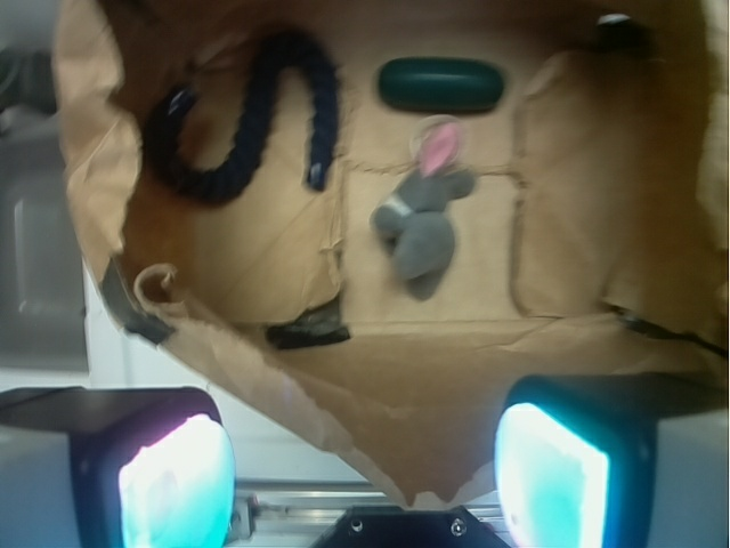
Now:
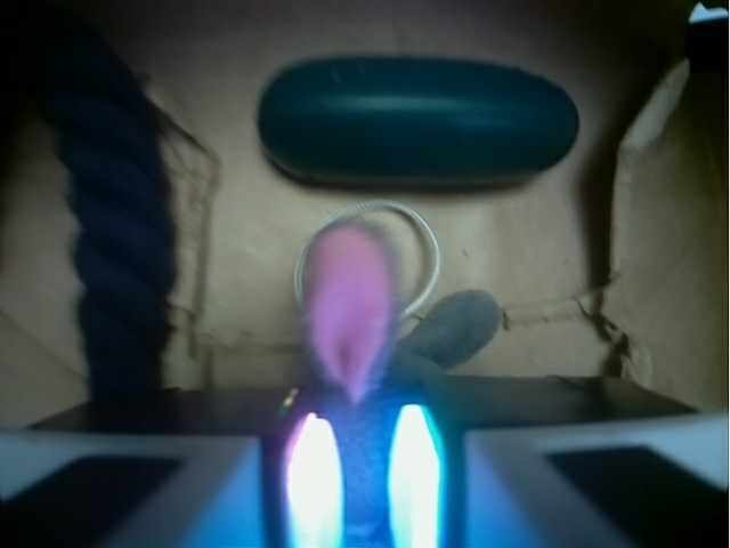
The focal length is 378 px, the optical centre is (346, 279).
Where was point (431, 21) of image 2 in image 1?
[452, 38]
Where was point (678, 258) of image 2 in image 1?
[568, 151]
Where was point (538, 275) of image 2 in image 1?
[490, 153]
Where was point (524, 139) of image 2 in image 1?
[475, 90]
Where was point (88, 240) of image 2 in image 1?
[318, 118]
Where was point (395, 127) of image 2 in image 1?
[424, 85]
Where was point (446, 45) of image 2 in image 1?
[458, 49]
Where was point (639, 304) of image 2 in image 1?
[540, 170]
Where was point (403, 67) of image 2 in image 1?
[429, 62]
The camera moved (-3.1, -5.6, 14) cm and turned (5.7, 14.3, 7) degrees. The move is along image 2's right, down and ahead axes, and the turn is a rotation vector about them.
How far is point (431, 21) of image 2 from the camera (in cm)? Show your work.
Match in image 1: (452, 38)
Lens distortion: too large to triangulate
Depth ≈ 8.9 cm
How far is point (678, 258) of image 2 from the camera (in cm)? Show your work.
Match in image 1: (568, 151)
Lens distortion: too large to triangulate
Depth ≈ 9.9 cm
